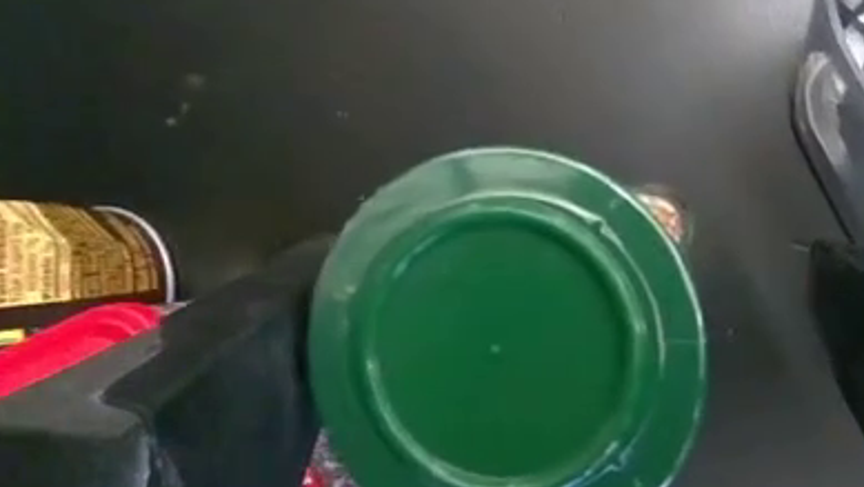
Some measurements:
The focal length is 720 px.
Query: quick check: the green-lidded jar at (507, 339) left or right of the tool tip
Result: Left, I think.
